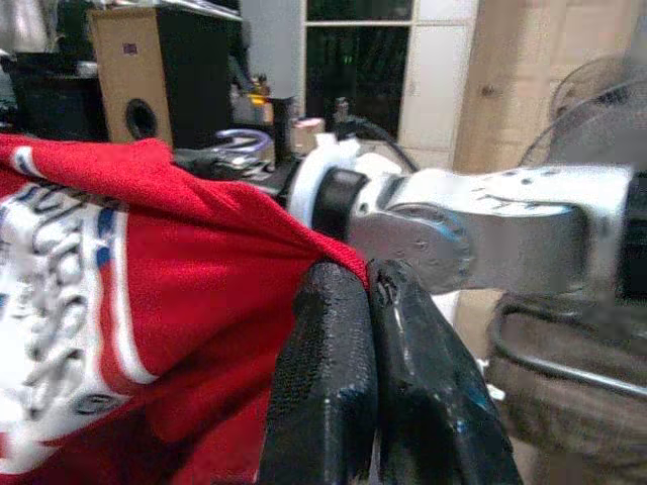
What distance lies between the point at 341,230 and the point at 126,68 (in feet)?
3.019

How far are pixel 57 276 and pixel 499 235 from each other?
19.3cm

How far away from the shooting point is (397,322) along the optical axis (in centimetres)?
6.7

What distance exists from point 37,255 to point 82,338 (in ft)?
0.149

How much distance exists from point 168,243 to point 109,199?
4.2 cm

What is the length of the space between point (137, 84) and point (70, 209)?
88.9 cm

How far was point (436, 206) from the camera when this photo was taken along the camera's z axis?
19.8cm

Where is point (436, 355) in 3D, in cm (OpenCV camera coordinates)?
(1.7, 1.7, 6.2)

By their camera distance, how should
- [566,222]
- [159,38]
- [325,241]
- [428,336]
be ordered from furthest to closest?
[159,38] → [566,222] → [325,241] → [428,336]

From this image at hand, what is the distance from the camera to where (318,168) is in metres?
0.226

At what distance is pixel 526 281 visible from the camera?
0.199 meters

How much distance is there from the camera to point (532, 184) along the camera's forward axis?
0.642ft

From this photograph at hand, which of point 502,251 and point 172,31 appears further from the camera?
point 172,31

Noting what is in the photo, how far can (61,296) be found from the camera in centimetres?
16.1

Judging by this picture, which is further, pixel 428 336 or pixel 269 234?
pixel 269 234

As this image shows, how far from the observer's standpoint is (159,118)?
932 mm

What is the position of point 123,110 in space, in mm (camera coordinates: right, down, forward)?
(-475, -311, 954)

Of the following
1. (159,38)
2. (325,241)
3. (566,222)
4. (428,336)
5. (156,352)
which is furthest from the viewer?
(159,38)

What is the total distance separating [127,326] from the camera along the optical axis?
0.139m

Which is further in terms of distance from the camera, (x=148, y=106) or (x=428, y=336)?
(x=148, y=106)

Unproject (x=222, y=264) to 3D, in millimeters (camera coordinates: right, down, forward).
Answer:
(-30, 6, 119)

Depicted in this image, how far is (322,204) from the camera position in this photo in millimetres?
223

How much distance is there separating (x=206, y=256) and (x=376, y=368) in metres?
0.074
